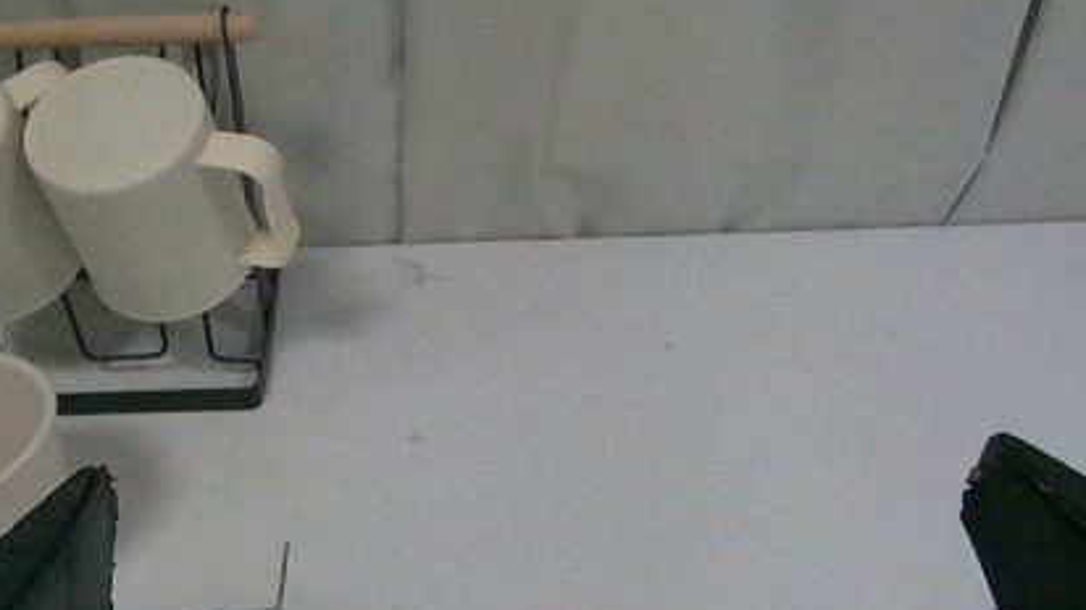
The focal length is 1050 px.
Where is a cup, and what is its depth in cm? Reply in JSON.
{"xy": [130, 159], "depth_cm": 41.1}
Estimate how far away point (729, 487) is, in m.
0.462
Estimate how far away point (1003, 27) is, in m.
0.545
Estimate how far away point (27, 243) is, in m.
0.449
